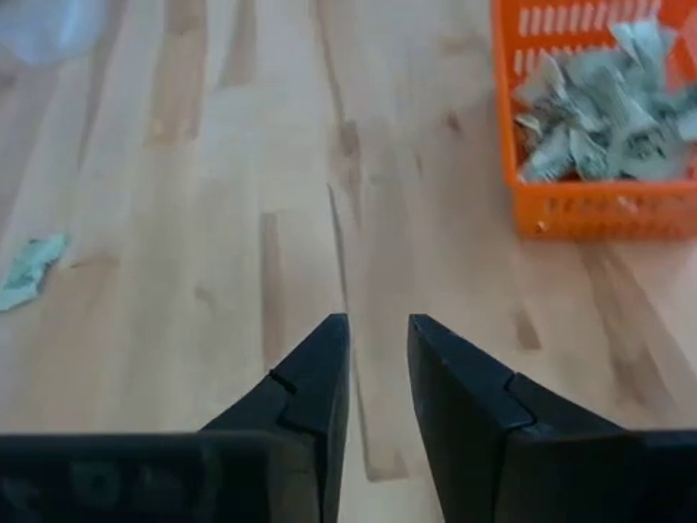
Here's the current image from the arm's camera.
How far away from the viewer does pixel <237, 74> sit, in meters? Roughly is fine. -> ~0.36 meters
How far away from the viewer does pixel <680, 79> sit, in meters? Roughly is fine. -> ~0.26 meters
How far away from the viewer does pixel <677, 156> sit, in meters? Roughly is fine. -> ~0.23 meters
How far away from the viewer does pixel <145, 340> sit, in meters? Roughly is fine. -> ~0.25 meters
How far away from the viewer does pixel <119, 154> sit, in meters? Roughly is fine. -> ~0.33 meters
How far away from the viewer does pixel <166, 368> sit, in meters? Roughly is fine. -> ~0.24 meters
